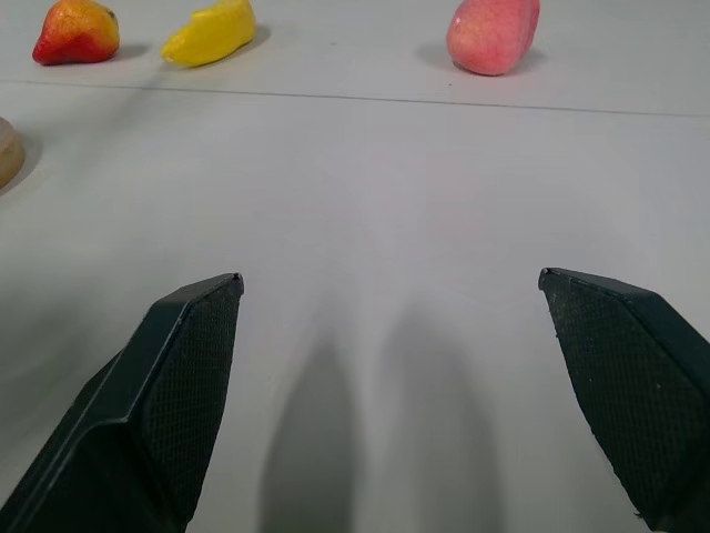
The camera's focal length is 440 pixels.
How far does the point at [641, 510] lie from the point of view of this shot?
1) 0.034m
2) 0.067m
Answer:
2
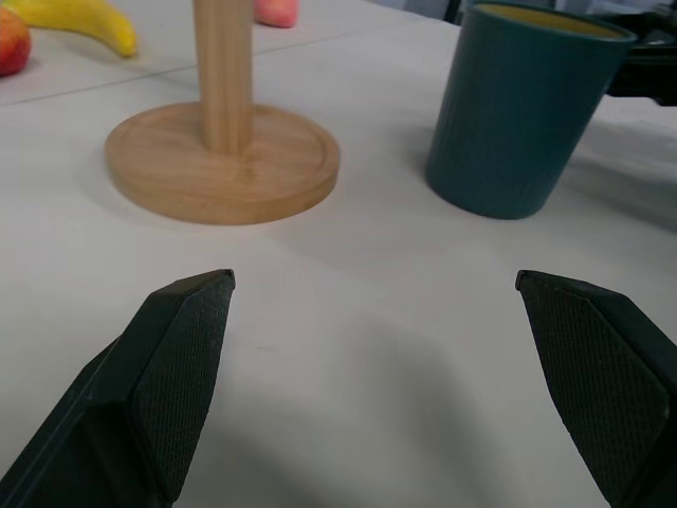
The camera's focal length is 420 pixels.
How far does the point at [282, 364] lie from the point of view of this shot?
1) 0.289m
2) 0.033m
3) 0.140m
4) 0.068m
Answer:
3
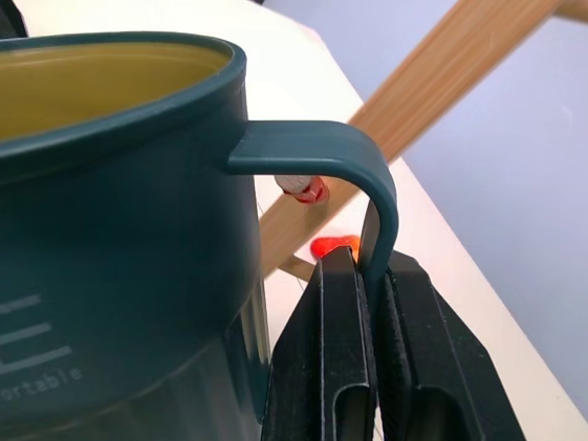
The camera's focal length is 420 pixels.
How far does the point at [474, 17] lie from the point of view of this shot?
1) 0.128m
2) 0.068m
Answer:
1
